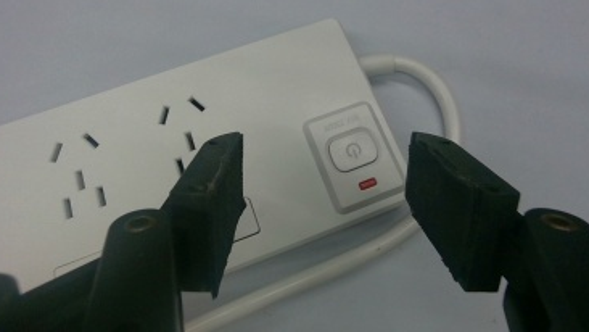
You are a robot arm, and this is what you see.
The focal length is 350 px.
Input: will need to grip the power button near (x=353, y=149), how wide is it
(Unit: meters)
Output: ~0.017 m
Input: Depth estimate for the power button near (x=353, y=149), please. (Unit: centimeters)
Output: ~13.4 cm
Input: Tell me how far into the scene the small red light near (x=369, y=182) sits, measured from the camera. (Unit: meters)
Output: ~0.131 m
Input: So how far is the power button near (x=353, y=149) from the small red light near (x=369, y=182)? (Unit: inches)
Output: ~0.6 in
